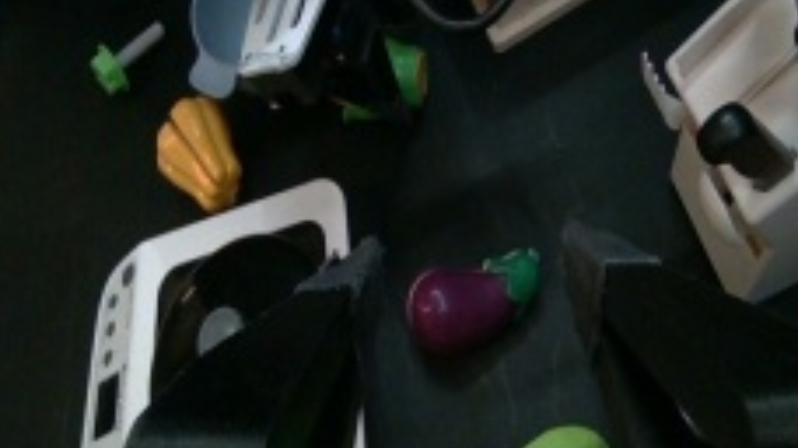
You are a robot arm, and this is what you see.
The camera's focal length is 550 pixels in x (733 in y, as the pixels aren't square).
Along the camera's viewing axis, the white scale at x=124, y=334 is 337mm out.
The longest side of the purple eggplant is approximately 73mm.
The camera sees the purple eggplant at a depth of 304mm.
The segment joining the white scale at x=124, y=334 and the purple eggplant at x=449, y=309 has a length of 205mm.
